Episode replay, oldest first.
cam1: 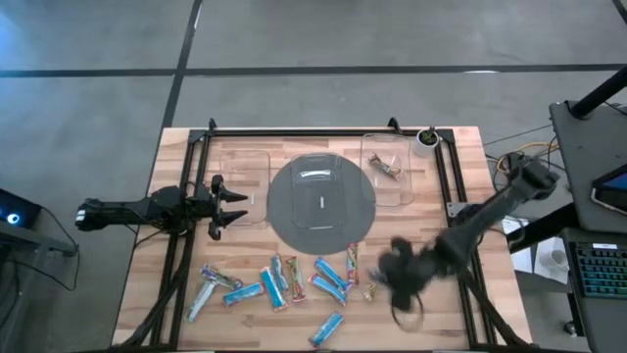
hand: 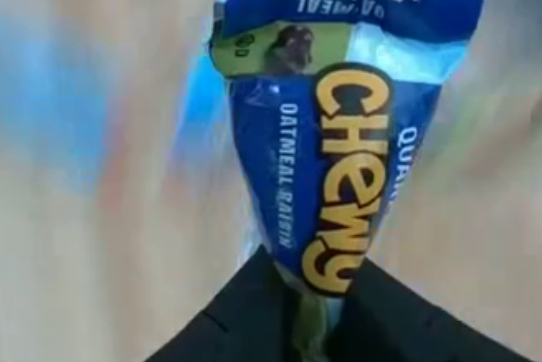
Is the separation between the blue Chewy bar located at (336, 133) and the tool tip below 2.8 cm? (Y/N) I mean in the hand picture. N
